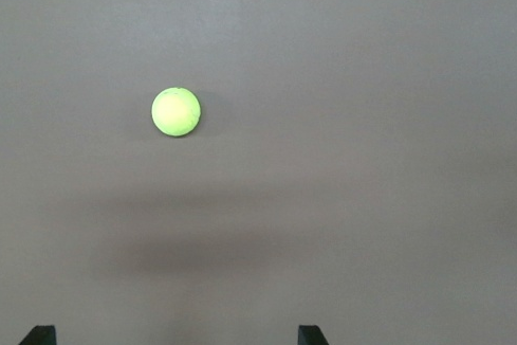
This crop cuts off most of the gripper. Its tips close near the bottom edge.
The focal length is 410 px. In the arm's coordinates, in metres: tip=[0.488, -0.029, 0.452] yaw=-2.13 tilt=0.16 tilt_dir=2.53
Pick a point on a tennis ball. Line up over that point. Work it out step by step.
Tennis ball: at (176, 109)
Spot straight below the gripper: (199, 143)
Offset right in the picture ≈ -0.028 m
Offset up in the picture ≈ 0.054 m
Picture right, in the arm's axes = (cos(yaw), sin(yaw)) = (cos(-2.13), sin(-2.13)) = (-0.531, -0.848)
Picture up, in the arm's axes = (-sin(yaw), cos(yaw)) = (0.848, -0.531)
Move = offset right × picture right + offset up × picture up = -0.028 × (-0.531, -0.848) + 0.054 × (0.848, -0.531) = (0.061, -0.005) m
New position = tip + move = (0.488, -0.029) + (0.061, -0.005) = (0.549, -0.034) m
Distance to move = √(0.061² + (-0.005)²) = 0.061 m
Lined up before the move (within 0.02 m)? 0.061 ≥ 0.02, so no
